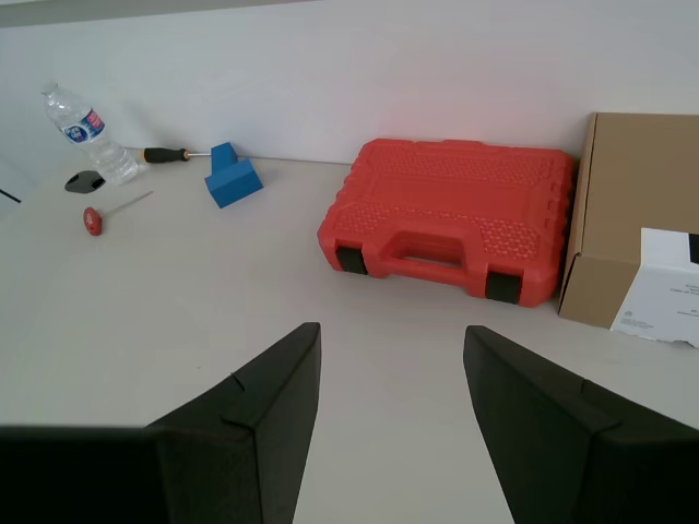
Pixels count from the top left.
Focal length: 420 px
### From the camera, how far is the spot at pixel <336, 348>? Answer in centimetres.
About 48.3 cm

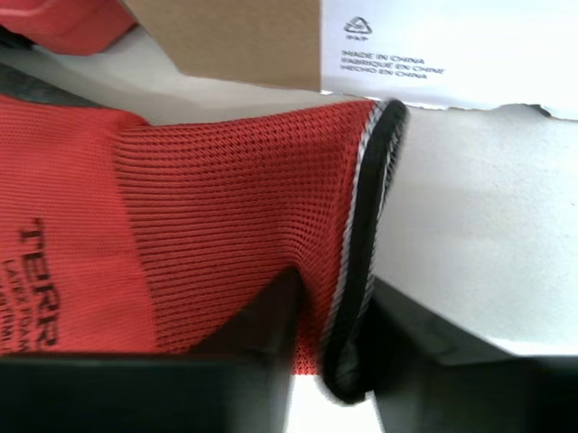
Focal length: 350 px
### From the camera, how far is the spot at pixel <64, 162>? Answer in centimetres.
About 12.2 cm

